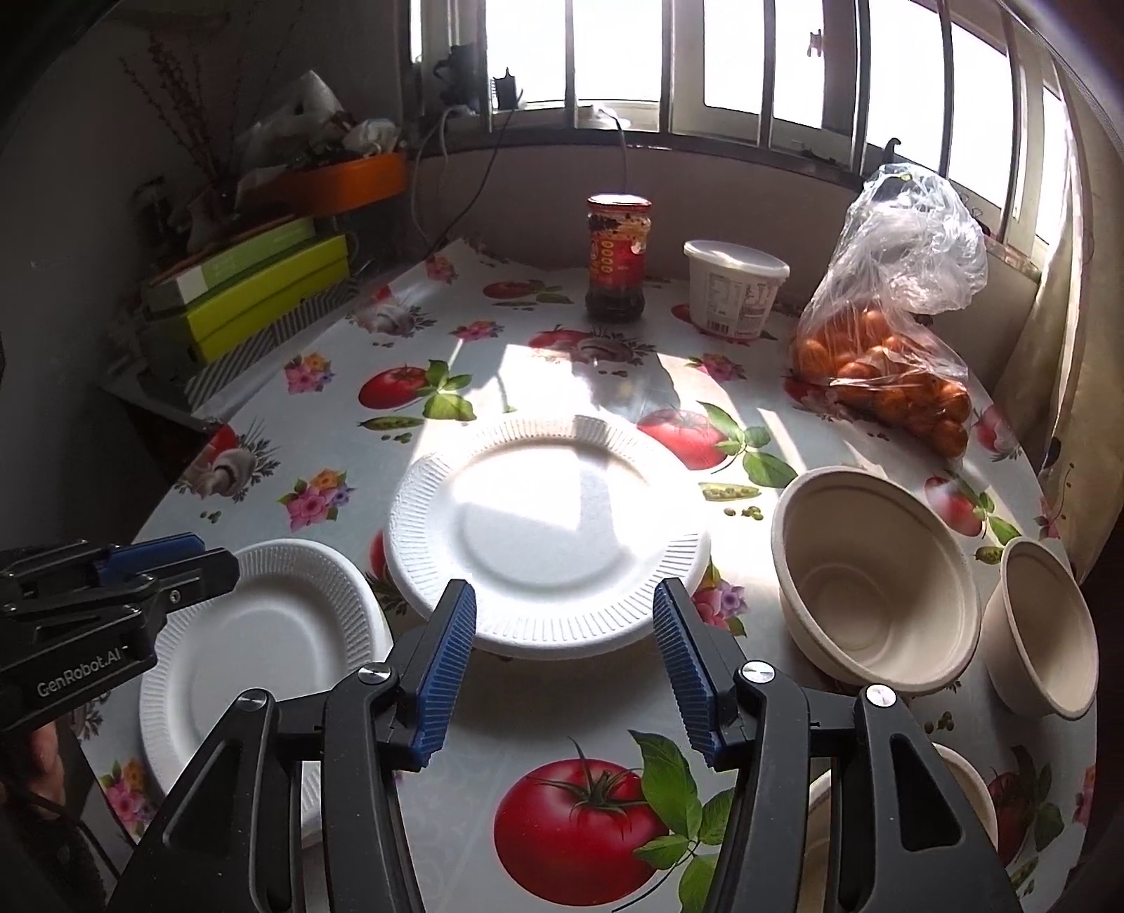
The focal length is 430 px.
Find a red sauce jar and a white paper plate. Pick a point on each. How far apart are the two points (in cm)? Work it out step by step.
Red sauce jar: at (618, 217), depth ≈ 36.5 cm
White paper plate: at (567, 518), depth ≈ 24.1 cm
Difference in the image plane ≈ 28.2 cm
Depth difference = 36.5 - 24.1 = 12.4 cm
Straight-line distance = sqrt(difference in the image plane^2 + depth difference^2) = sqrt(28.2^2 + 12.4^2) = 30.8 cm
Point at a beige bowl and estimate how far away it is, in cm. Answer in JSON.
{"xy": [879, 600], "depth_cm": 19.1}
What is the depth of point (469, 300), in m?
0.51
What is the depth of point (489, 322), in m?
0.45
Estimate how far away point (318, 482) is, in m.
0.27
